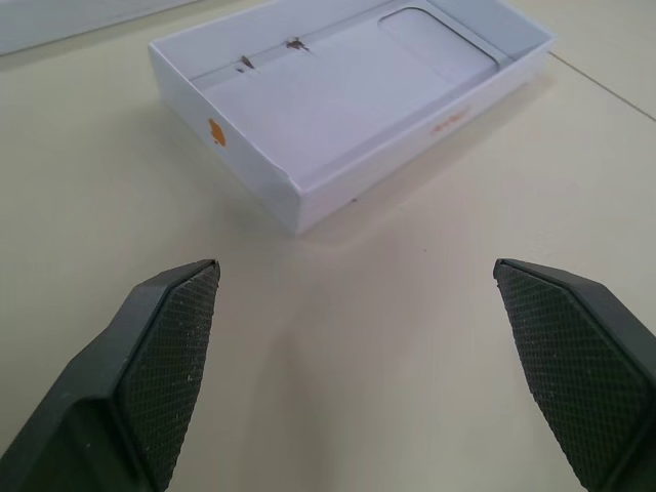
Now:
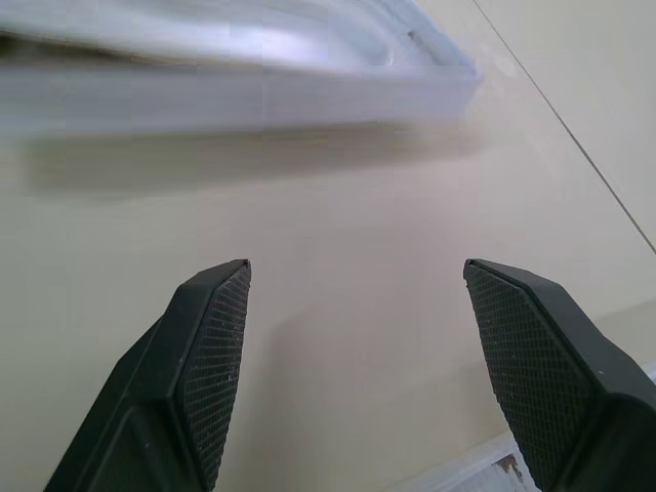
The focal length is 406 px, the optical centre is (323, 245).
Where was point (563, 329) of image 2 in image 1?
on the gripper
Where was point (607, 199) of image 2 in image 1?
out of view
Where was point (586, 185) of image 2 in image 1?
out of view
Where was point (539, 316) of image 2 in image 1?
on the gripper
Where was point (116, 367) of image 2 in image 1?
on the gripper
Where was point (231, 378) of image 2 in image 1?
on the gripper
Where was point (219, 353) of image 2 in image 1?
on the gripper
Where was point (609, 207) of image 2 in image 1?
out of view
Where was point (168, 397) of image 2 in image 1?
on the gripper
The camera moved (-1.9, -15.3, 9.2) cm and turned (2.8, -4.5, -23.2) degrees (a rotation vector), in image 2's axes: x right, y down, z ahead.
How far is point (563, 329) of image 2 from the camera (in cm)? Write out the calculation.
Match in image 1: it moves with the camera, so can't triangulate
Estimated depth ≈ 6.5 cm
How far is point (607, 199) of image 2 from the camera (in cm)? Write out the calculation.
Match in image 1: out of view, so can't triangulate
Estimated depth ≈ 21.2 cm
